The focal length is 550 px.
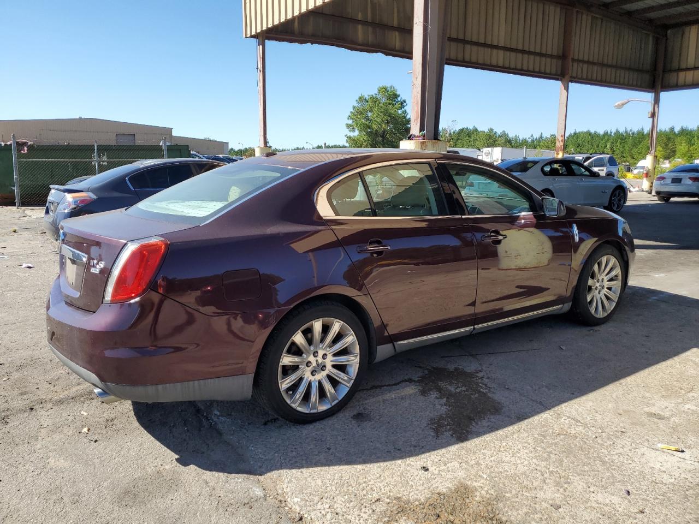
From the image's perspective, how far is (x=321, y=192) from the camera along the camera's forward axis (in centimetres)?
331

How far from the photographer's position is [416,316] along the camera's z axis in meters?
3.63

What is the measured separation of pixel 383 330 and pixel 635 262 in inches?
266

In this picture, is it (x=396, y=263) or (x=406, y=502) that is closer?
(x=406, y=502)

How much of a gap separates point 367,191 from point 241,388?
145 cm

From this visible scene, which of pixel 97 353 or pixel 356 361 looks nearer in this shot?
pixel 97 353

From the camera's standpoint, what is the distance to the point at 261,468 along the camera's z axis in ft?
9.16

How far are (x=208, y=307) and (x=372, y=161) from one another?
1.50 meters

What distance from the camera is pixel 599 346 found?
457cm

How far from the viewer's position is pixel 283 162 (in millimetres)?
3695

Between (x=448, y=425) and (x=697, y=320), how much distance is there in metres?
3.58

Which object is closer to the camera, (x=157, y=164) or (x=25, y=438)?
(x=25, y=438)

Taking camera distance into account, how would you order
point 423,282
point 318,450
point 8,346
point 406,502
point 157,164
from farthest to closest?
point 157,164 > point 8,346 > point 423,282 > point 318,450 > point 406,502

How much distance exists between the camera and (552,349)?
4.48m

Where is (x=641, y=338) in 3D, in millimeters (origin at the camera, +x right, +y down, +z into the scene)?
(2567, 670, 4816)

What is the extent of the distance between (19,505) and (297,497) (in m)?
1.25

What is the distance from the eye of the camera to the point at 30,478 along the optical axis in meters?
2.67

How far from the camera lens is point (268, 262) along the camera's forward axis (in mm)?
2926

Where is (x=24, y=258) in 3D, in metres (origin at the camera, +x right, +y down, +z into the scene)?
(-4.84, -0.05, 8.15)

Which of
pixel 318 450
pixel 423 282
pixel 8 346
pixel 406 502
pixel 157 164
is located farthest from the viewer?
pixel 157 164

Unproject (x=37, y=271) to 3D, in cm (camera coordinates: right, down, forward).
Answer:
(-415, 12, 728)

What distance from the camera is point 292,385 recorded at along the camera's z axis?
3156 mm

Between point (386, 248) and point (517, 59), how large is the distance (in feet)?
59.0
